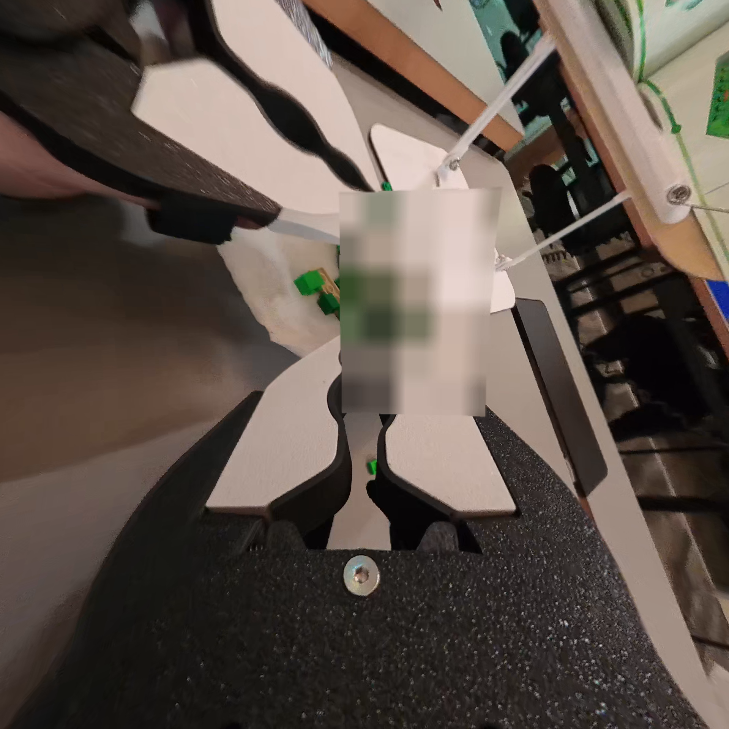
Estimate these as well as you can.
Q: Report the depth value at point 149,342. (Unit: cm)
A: 14.6 cm from the camera.
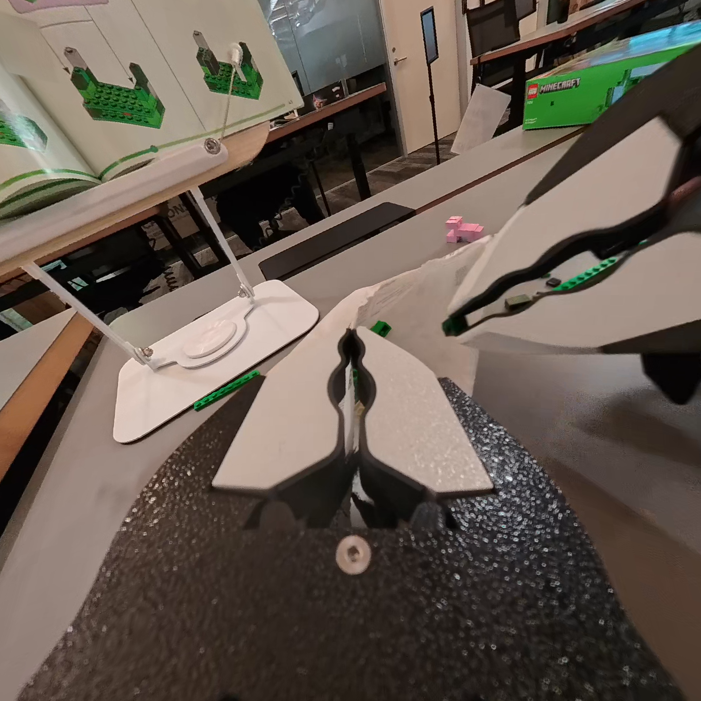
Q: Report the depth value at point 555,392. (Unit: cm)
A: 17.8 cm from the camera.
